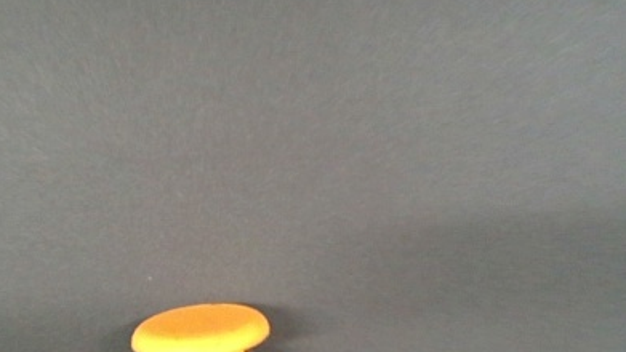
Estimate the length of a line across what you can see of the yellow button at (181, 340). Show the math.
True size: about 3.7 cm
Opposite edges: (132, 340), (263, 340)
Apparent size = 263 - 132 = 131 px
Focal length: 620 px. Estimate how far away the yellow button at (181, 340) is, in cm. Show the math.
Distance from the camera = focal length * true size / apparent size = 620 * 3.7 / 131 = 17.5 cm
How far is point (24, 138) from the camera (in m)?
0.189
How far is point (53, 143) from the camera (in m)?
0.189
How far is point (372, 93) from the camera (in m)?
0.187
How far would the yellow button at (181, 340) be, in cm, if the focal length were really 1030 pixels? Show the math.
Distance from the camera = focal length * true size / apparent size = 1030 * 3.7 / 131 = 29.1 cm
